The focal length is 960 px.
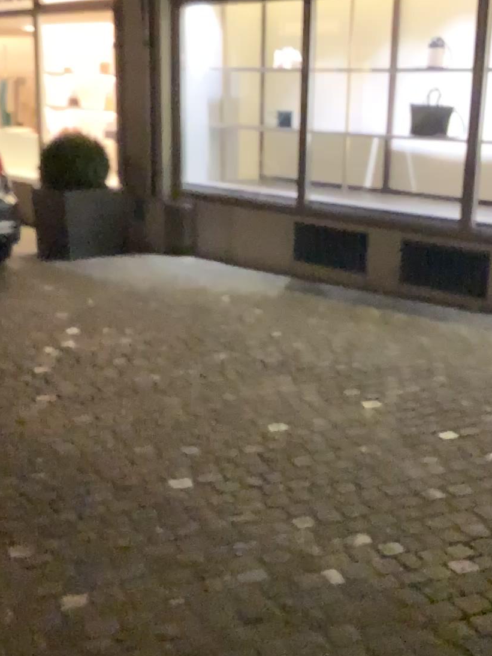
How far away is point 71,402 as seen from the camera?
4.46 meters

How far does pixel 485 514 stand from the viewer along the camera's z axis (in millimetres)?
3215

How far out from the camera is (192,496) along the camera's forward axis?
3.43m

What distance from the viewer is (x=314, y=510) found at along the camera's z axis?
330 centimetres

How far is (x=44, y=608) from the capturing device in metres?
2.69

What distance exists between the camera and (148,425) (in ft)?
13.6

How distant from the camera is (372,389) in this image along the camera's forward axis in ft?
14.9

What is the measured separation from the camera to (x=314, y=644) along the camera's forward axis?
2482mm

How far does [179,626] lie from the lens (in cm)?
259
